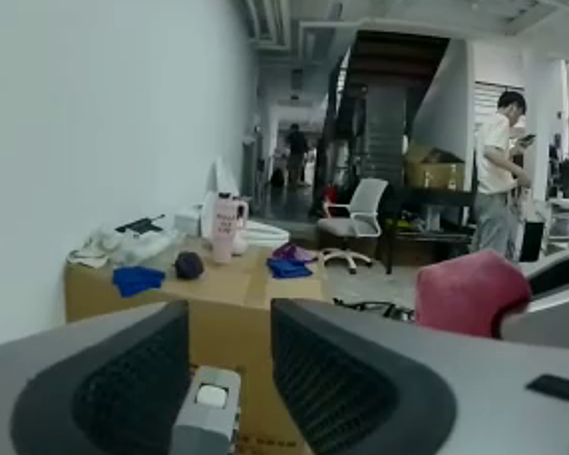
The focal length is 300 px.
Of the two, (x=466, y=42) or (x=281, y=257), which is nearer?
(x=281, y=257)

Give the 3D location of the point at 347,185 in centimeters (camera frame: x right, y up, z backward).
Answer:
(80.8, 51.7, -385.8)

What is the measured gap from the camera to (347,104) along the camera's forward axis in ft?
12.88

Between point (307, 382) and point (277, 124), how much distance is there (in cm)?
416.9

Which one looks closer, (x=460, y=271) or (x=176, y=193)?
(x=460, y=271)

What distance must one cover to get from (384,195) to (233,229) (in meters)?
2.51

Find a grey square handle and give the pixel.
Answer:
[205,432]

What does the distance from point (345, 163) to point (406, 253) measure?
1.53 metres

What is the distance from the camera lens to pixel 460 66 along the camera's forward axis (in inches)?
127.72

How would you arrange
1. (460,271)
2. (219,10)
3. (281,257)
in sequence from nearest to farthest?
(460,271) < (281,257) < (219,10)

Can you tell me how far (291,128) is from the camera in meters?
4.03

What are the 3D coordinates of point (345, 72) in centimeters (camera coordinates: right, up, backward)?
(89.8, 209.3, -379.8)

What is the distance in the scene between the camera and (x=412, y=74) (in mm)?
3770

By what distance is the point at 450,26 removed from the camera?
2806mm

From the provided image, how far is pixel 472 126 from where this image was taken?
319.1cm

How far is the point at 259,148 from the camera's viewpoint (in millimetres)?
3667

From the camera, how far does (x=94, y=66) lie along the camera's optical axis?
71.1 centimetres

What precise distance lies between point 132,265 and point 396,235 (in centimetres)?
272.3
